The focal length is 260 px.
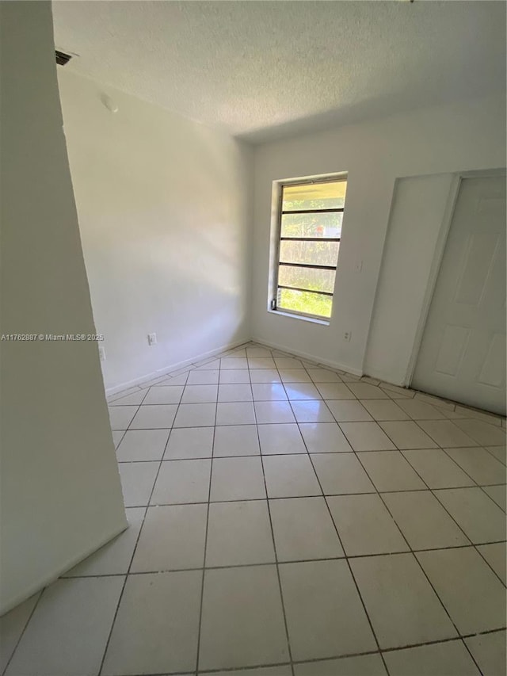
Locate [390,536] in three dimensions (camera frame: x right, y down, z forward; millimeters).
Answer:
(683, 983, 1307)

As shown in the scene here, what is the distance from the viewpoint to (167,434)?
1.93 metres

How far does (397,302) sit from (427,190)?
0.96 metres

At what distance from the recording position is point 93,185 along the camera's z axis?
197 centimetres

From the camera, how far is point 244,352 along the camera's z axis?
344 cm

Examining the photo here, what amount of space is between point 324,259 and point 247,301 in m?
1.16

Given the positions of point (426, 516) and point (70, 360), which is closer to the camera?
point (70, 360)

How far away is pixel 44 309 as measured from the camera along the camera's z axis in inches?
33.4

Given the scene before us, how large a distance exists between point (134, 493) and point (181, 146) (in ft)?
9.13

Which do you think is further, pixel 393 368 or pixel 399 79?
pixel 393 368

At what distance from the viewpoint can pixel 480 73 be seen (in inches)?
63.7

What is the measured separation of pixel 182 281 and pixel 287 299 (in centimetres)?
137

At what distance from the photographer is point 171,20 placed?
4.21ft

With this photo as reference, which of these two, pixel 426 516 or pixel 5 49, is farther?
pixel 426 516

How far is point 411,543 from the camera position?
128 cm

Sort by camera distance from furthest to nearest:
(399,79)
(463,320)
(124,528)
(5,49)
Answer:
(463,320) → (399,79) → (124,528) → (5,49)

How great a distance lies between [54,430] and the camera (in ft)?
3.18

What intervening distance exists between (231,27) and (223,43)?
0.42 ft

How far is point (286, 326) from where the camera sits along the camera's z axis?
3.39 meters

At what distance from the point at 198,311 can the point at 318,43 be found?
2253mm

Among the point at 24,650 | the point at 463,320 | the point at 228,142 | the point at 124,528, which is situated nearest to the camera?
the point at 24,650

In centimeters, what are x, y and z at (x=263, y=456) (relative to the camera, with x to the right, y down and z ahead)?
(7, 79, 177)

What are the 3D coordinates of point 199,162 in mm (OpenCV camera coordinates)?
(-533, -1718, 2582)
